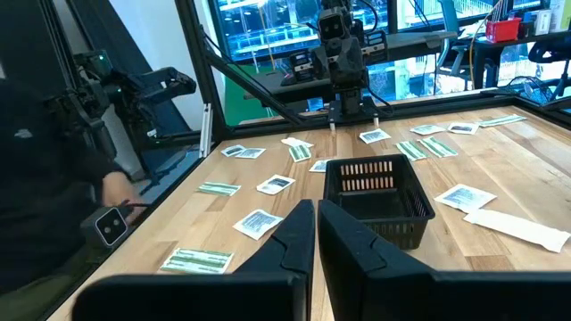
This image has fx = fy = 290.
Question: State the distance between the gripper fingertips and the green-and-white strip packet @ <205, 262>.
A: 4.8 inches
B: 7.5 inches
C: 18.7 inches
D: 11.9 inches
Answer: D

Question: Horizontally speaking, is the white packet @ <260, 221> right of the tool tip?
A: No
B: Yes
Answer: A

Question: What is the depth gap between the gripper fingertips and the white packet @ <260, 221>, along the approach direction only?
A: 21.3 inches
B: 10.4 inches
Answer: B

Question: In the wrist cam view, is the white packet @ <260, 221> up or down from where the gripper points, and by how much?
A: 6.8 inches up
B: 6.8 inches down
Answer: B

